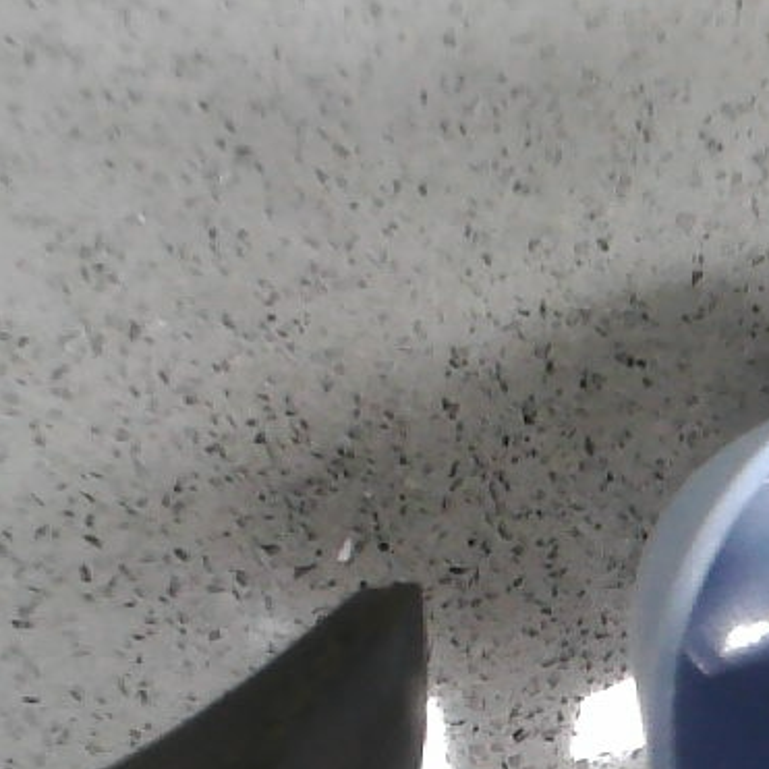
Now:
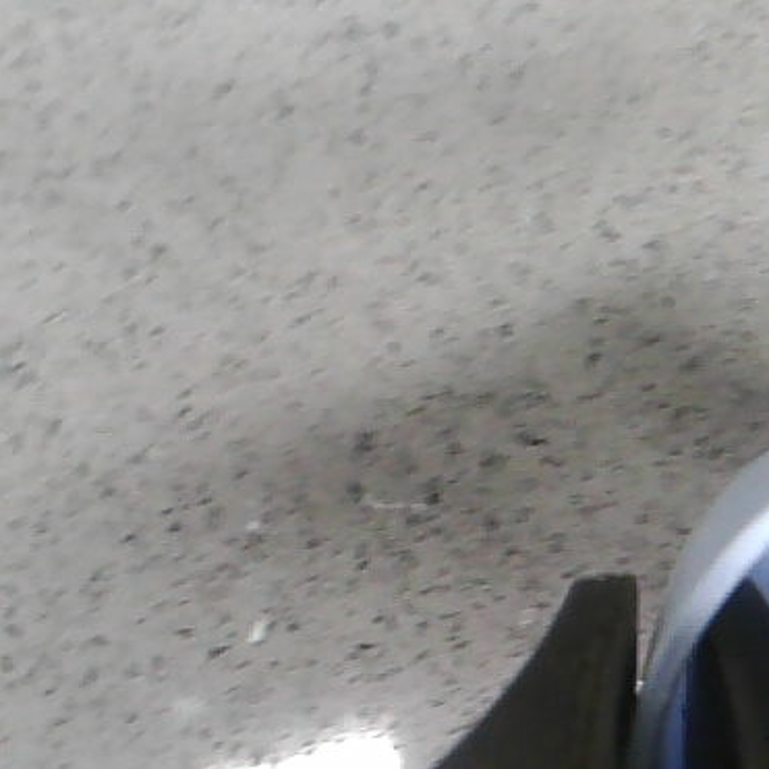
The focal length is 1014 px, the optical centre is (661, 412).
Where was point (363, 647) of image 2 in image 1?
[455, 571]
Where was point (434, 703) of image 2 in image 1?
[528, 633]
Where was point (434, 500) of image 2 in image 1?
[531, 418]
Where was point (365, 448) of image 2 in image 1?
[461, 361]
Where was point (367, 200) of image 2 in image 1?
[467, 94]
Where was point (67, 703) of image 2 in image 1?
[147, 618]
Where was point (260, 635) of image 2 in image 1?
[348, 554]
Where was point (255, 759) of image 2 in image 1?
hidden
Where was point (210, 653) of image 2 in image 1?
[296, 571]
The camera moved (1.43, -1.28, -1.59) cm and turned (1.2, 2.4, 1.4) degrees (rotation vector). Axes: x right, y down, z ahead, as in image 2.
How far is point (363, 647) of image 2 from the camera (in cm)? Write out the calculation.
In image 1: (455, 571)
Lens distortion: small
With the camera's turn undone = (455, 571) rotated by (-1.2, -2.4, -1.4) degrees = (414, 600)
Parallax in x = 414 - 363 = 51 px
Pixels from centre = 414 - 661 = -247 px
Depth = (focal length × move right - pixels from centre × move ahead) / parallax = (1014 × 1.43 - (-247) × (-1.59)) / 51 = (1450.02 - 392.73) / 51 = 1057.29 / 51 = 20.7 cm
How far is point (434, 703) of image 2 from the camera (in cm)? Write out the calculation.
In image 1: (528, 633)
Lens distortion: small
With the camera's turn undone = (528, 633) rotated by (-1.2, -2.4, -1.4) degrees = (490, 661)
Parallax in x = 490 - 434 = 56 px
Pixels from centre = 490 - 661 = -171 px
Depth = (focal length × move right - pixels from centre × move ahead) / parallax = (1014 × 1.43 - (-171) × (-1.59)) / 56 = (1450.02 - 271.89) / 56 = 1178.13 / 56 = 21.0 cm
